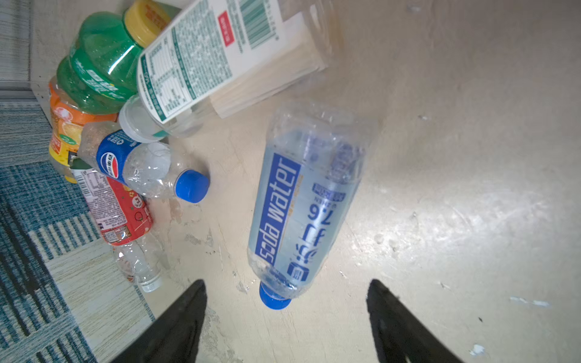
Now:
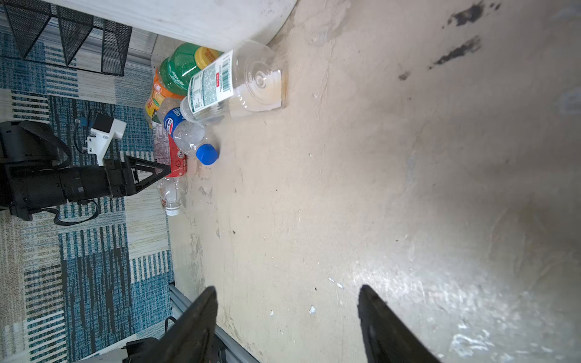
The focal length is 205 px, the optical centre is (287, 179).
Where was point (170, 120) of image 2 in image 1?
[109, 155]
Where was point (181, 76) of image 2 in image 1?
[107, 74]
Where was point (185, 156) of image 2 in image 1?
[145, 202]
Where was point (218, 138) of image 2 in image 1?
[199, 157]
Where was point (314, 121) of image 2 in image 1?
[421, 56]
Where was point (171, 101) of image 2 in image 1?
[96, 128]
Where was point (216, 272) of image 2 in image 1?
[254, 337]
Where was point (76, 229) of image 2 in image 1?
out of view
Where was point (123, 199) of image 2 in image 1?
[61, 295]
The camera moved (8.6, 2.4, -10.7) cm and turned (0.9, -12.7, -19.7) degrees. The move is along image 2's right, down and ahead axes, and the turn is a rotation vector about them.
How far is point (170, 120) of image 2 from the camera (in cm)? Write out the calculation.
Match in image 1: (109, 155)
Lens distortion: small
With the camera's turn undone = (109, 155) rotated by (-0.9, 12.7, 19.7) degrees = (191, 118)
Shift in x = 191 - 170 = 21 px
Pixels from centre = 191 - 287 = -96 px
Depth = (focal length × move right - pixels from centre × move ahead) / shift = (205 × 8.6 - (-96) × (-10.7)) / 21 = (1763 - 1027.2) / 21 = 735.8 / 21 = 35.0 cm
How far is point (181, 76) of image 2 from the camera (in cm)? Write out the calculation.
Match in image 1: (107, 74)
Lens distortion: small, but non-square pixels can throw off triangulation
Depth ≈ 31.2 cm
